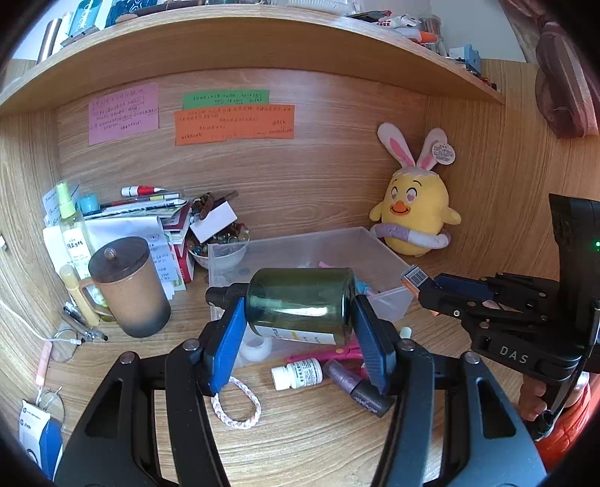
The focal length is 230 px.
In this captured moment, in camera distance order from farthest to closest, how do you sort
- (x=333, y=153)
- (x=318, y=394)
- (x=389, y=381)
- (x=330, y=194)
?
(x=330, y=194) → (x=333, y=153) → (x=318, y=394) → (x=389, y=381)

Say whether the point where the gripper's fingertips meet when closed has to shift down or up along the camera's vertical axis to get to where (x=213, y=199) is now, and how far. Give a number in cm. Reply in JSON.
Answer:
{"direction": "up", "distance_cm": 10.4}

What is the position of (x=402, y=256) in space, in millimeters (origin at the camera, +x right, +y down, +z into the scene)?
(216, 30, 452)

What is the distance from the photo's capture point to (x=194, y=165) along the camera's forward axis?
355 millimetres

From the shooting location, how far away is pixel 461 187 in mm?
385

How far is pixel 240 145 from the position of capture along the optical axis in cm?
36.7

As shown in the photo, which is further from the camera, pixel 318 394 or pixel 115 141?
pixel 115 141

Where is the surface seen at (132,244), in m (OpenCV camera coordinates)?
(-0.211, 0.002, 0.235)

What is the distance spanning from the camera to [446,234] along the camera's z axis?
0.386 meters

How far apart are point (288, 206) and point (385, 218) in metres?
0.200

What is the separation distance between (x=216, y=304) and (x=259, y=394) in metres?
0.144

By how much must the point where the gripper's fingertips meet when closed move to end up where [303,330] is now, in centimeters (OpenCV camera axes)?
(0.2, 0.9, -2.1)

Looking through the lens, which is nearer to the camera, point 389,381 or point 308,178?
point 389,381

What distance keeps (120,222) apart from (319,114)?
14.58 inches

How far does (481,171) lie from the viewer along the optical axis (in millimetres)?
329

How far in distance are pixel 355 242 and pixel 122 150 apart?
0.455 m

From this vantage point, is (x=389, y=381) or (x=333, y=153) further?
(x=333, y=153)

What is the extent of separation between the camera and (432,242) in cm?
36.5

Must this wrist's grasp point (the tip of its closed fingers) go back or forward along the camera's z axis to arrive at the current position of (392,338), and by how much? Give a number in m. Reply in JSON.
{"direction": "back", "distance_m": 0.050}

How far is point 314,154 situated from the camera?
0.418 meters

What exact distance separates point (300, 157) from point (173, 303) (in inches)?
13.28

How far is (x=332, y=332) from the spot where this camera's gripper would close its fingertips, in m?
0.030

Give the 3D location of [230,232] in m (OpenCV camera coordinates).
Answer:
(-0.120, -0.017, 0.382)

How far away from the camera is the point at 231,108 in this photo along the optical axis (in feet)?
1.076

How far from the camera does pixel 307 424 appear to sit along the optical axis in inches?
6.97

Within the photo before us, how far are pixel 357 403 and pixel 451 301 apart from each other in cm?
14.9

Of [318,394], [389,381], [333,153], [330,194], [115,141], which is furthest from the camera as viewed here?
[330,194]
